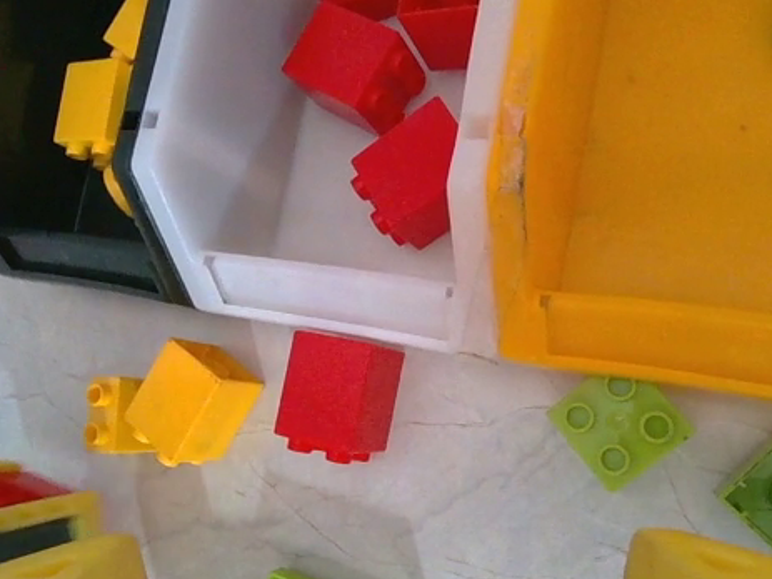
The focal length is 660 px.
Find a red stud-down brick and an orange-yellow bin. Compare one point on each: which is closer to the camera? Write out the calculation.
Red stud-down brick: at (352, 62), depth ≈ 24.1 cm
Orange-yellow bin: at (701, 184), depth ≈ 21.6 cm
Compare the depths: 21.6 < 24.1
Answer: orange-yellow bin
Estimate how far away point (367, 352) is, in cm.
22.5
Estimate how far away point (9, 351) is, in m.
0.341
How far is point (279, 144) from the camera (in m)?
0.274
